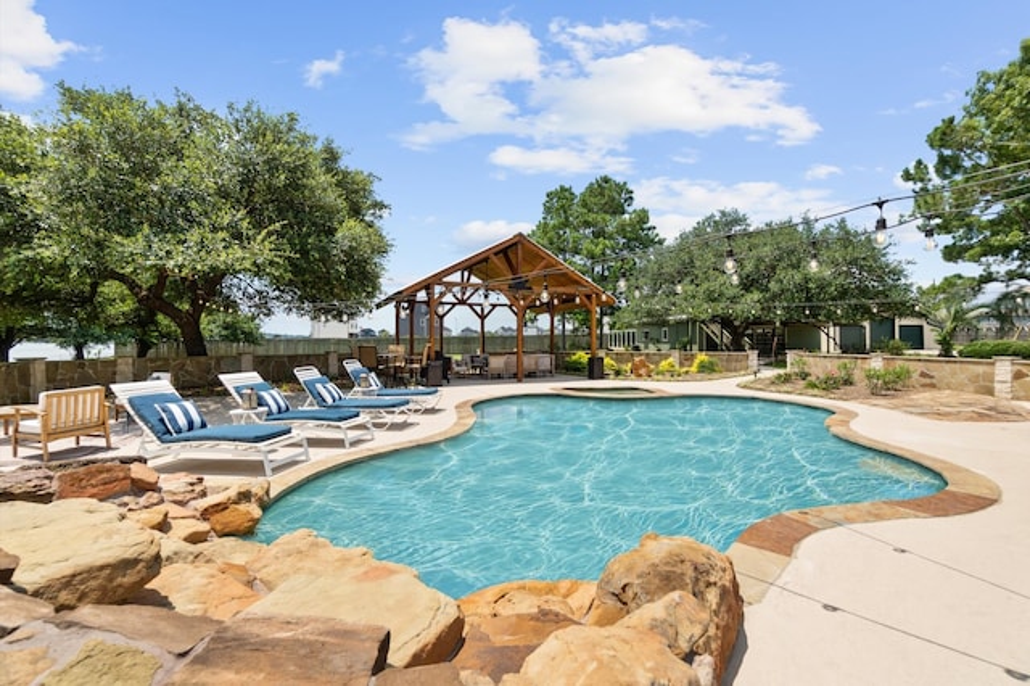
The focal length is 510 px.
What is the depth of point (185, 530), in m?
4.289
